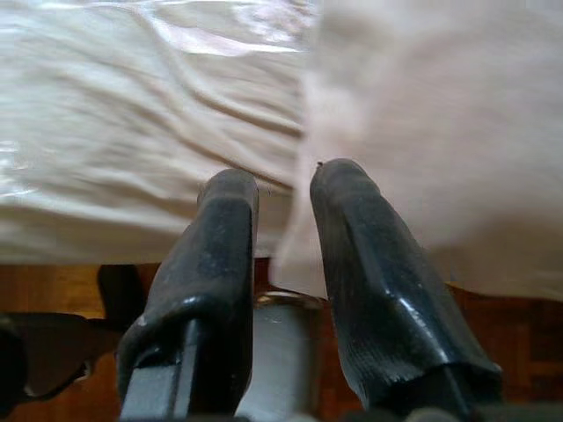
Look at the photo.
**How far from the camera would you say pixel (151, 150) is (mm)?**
~223 millimetres.

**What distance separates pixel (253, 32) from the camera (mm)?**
~215 millimetres.

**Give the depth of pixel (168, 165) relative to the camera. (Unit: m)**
~0.223 metres.

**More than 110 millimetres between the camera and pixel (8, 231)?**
Yes.

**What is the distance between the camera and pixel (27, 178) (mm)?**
~226 millimetres.

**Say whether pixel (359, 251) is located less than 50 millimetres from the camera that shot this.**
No.

